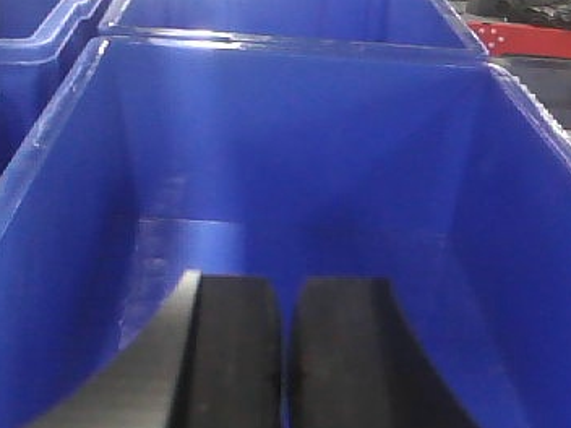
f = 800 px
Operator: Camera distance of the spot at <425, 396> in centimeters? Round it. Reply in plain English.
Robot: The camera is separated from the spot at <425, 396> by 9 centimetres.
Operator: Which of the spot at <201, 153> and the spot at <253, 329> is at the front, depth-wise? Reply in plain English.
Robot: Between the spot at <201, 153> and the spot at <253, 329>, the one that comes first in depth is the spot at <253, 329>.
Operator: Work out how far the spot at <367, 28> is from the camera's viewpoint. I need it in centimeters. Round it. Reply in plain English.
Robot: The depth at the spot at <367, 28> is 110 centimetres.
Operator: Which is closer to where the photo was taken from, the spot at <49, 128> or the spot at <161, 278>? Reply in plain English.
Robot: Of the spot at <49, 128> and the spot at <161, 278>, the one in front from the camera's view is the spot at <49, 128>.
Operator: The spot at <8, 391> — depth in centimeters? Round it. Reply in plain English.
Robot: Measured from the camera, the spot at <8, 391> is 40 centimetres away.
Operator: How far apart, point to point, are the spot at <201, 153> and the spot at <367, 28> in centimeters? Round it. Reply in plain English.
Robot: A string stretched from the spot at <201, 153> to the spot at <367, 28> would measure 49 centimetres.
